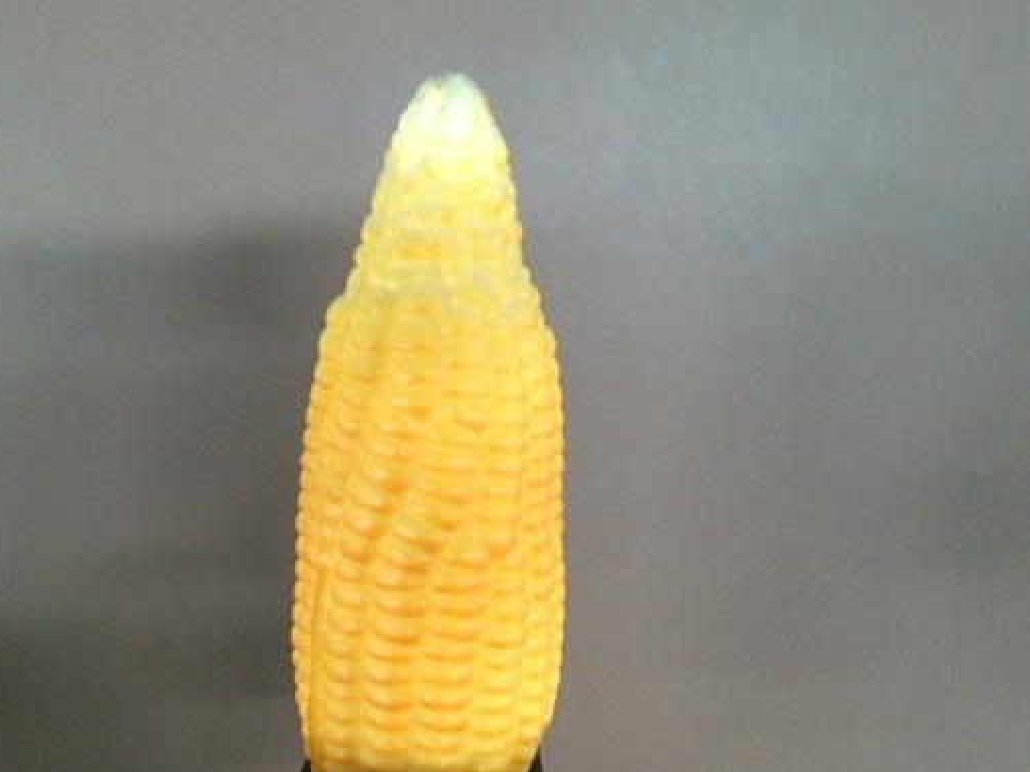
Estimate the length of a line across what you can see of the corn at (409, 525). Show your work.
Real span ≈ 4.2 cm
Opposite edges: (297, 525), (561, 525)
Apparent span = 561 - 297 = 264 px
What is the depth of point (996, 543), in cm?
30.2
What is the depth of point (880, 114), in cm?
25.2
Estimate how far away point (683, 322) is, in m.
0.274
